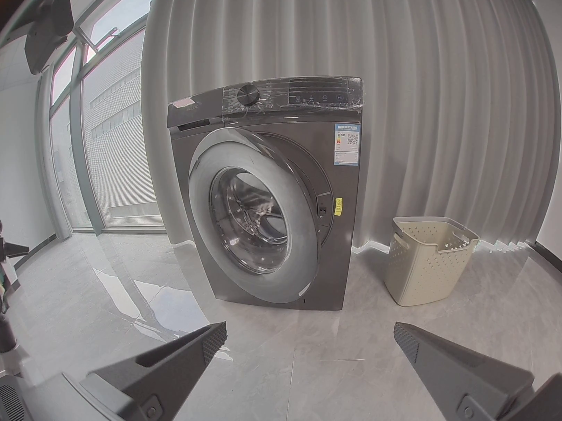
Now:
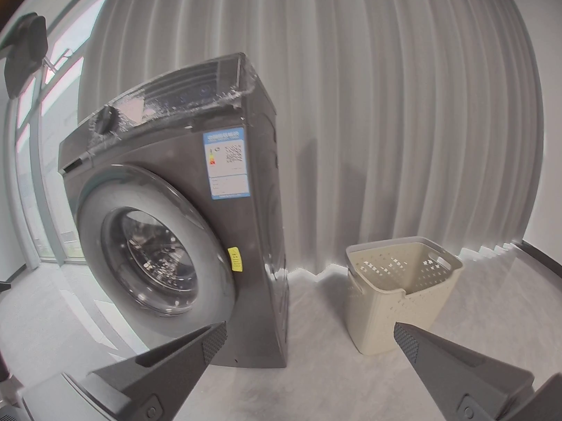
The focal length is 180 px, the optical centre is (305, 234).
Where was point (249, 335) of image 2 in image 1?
[326, 272]
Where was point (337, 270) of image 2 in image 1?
[373, 246]
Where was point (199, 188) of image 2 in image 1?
[326, 156]
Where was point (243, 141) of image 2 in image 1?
[359, 133]
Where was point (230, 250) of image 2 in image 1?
[337, 200]
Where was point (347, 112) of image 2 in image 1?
[394, 115]
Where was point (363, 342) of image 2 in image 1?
[401, 295]
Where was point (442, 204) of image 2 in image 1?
[465, 197]
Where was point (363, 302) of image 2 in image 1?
[406, 255]
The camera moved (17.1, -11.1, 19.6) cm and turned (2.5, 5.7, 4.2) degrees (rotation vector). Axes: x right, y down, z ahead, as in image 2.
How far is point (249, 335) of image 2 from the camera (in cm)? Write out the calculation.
Same point in image 1: (326, 272)
Lens distortion: too large to triangulate
Depth ~ 43.5 cm
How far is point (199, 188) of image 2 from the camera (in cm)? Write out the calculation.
Same point in image 1: (326, 156)
Lens distortion: too large to triangulate
Depth ~ 27.0 cm
